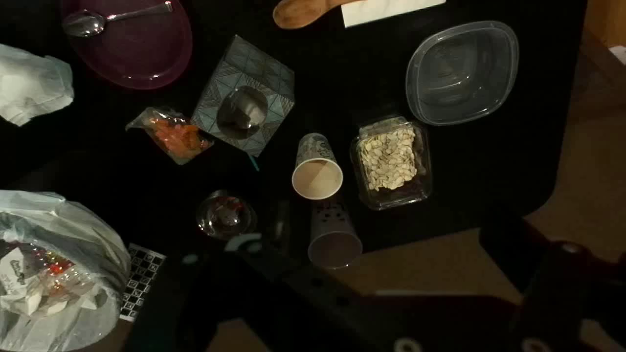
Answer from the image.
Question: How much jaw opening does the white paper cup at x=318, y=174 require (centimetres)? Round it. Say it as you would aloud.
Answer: eight centimetres

